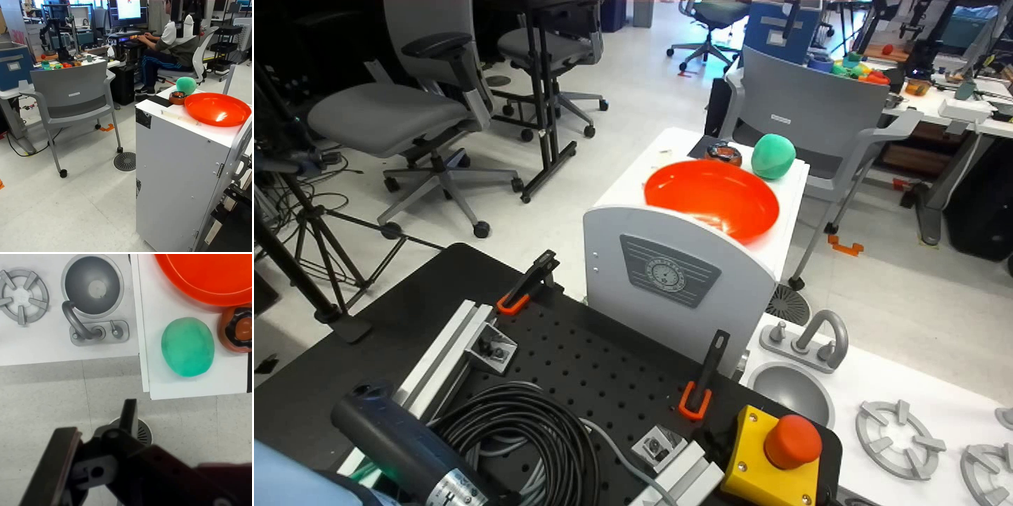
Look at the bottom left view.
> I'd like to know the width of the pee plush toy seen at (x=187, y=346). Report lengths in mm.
60
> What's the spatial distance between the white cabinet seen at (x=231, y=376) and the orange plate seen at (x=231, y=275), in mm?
127
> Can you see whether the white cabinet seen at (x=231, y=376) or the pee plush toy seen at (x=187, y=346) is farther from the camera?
white cabinet
